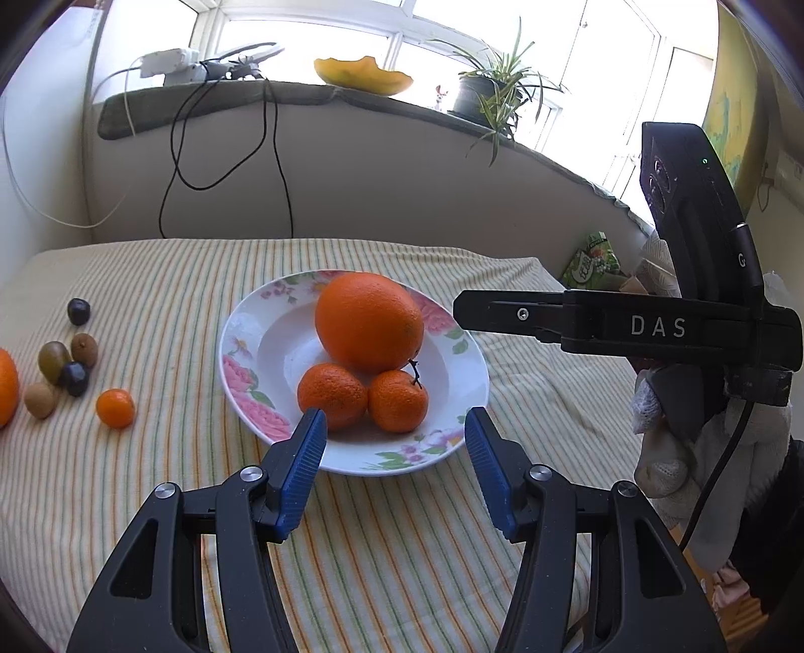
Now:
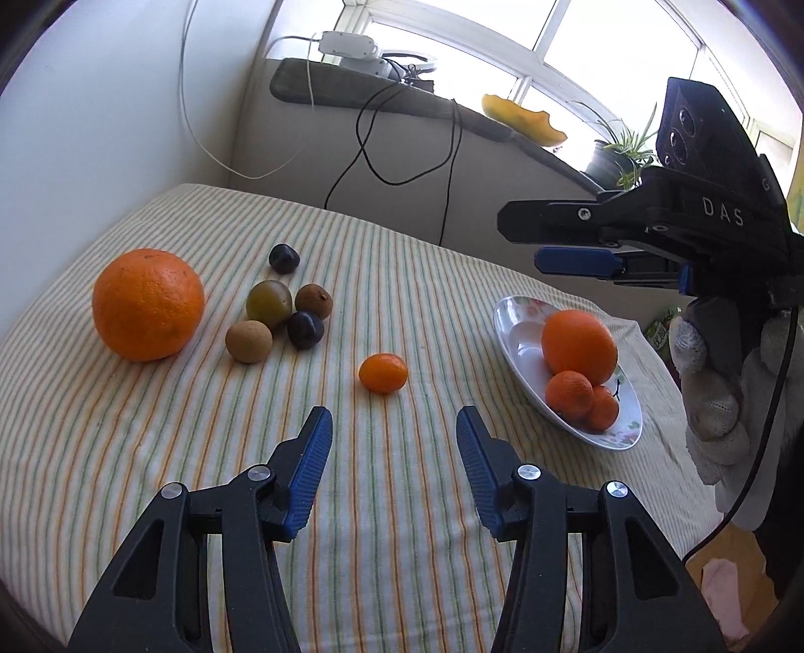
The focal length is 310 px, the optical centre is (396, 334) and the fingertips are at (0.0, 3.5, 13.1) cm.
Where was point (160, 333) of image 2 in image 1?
out of view
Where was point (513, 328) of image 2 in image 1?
[280, 318]
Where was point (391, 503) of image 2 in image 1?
[114, 533]
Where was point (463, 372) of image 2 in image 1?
[210, 387]
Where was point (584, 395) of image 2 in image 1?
[332, 398]
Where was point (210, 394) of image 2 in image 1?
[23, 449]
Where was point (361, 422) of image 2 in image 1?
[98, 459]
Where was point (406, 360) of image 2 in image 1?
[152, 387]
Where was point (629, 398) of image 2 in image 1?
[468, 372]
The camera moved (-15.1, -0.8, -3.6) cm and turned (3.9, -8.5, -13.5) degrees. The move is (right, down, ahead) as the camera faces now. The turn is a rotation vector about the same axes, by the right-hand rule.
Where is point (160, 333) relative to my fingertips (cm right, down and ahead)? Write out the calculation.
Same point in image 1: out of view, so can't triangulate
Depth ~ 12.2 cm
Right of the camera ~ -11.8 cm
Down from the camera ~ 0.0 cm
Offset = (right, down, depth) - fingertips = (-11.8, 0.0, 12.2) - (0.0, 3.5, 13.1) = (-11.8, -3.5, -0.9) cm
Between the fingers? no
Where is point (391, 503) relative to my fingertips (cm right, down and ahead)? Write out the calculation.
Same point in image 1: (114, 533)
Lens distortion: too large to triangulate
Depth ~ 13.4 cm
Right of the camera ~ -0.2 cm
Down from the camera ~ 8.2 cm
Offset = (right, down, depth) - fingertips = (-0.2, 8.2, 13.4) - (0.0, 3.5, 13.1) = (-0.2, 4.7, 0.3) cm
Between the fingers? no
